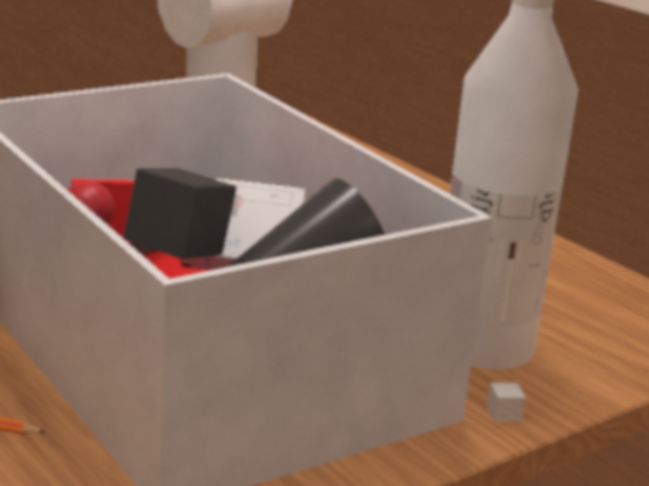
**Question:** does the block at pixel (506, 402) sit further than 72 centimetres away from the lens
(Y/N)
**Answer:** Y

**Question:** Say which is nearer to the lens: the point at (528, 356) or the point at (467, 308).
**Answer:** the point at (467, 308)

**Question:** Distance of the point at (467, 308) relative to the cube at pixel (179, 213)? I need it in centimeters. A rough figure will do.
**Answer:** ~22 centimetres

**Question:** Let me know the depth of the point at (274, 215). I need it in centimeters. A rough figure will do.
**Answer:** ~95 centimetres

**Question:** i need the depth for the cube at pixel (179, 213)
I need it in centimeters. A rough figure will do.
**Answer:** ~89 centimetres

